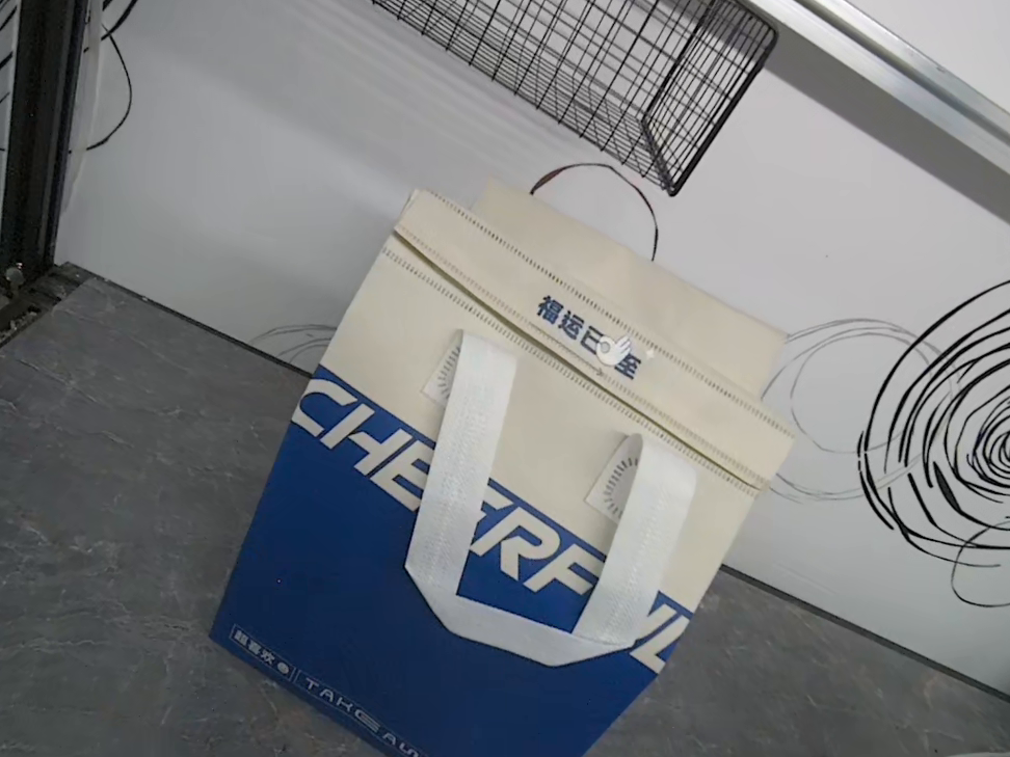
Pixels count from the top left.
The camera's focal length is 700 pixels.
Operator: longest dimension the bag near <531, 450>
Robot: 29.4 cm.
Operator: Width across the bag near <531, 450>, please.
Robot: 19.2 cm.
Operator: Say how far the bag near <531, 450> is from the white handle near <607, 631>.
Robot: 8.1 cm.
